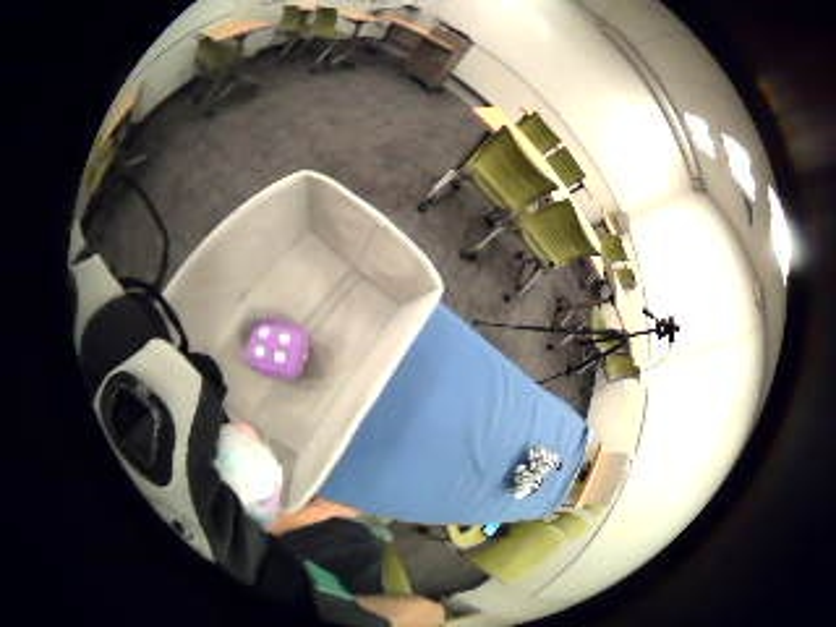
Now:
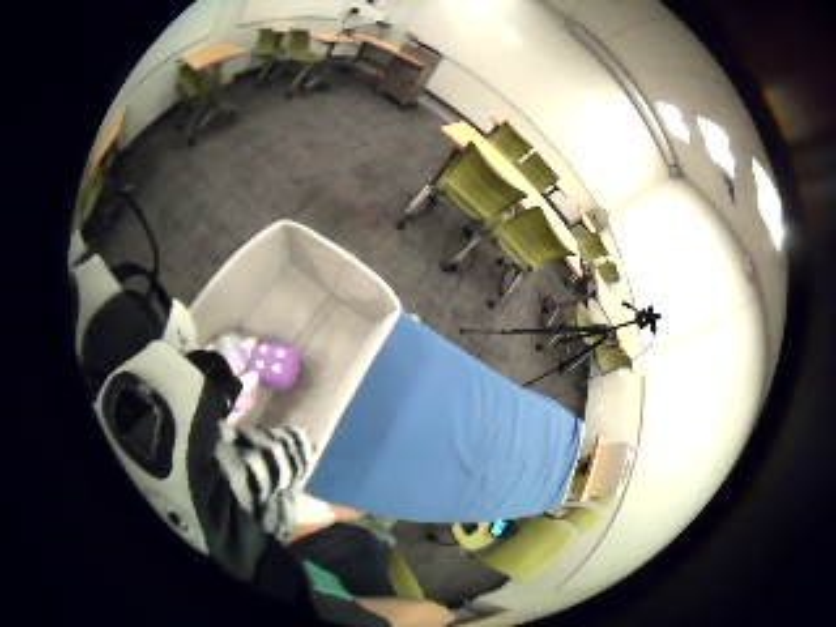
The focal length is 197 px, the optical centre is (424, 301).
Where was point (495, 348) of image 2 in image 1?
[507, 345]
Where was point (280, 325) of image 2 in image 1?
[289, 302]
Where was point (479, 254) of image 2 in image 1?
[500, 245]
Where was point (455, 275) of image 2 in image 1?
[474, 265]
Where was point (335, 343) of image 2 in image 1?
[353, 327]
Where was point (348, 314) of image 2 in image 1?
[371, 293]
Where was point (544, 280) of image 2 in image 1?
[561, 279]
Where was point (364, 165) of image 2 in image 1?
[387, 145]
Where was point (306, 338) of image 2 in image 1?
[319, 319]
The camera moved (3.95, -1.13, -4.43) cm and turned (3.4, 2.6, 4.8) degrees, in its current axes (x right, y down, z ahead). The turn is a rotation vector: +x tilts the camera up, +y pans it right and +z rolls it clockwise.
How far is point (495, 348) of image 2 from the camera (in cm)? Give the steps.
Match in image 1: (507, 345)
Lens distortion: small
Without the rotation = (507, 345) rotated by (-3.4, -2.6, -4.8) degrees = (502, 350)
Parallax in x = 502 - 495 = 7 px, too small to triangulate
Depth ≈ 131.5 cm
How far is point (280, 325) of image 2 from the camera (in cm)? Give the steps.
Match in image 1: (289, 302)
Lens distortion: too large to triangulate
Depth ≈ 29.2 cm
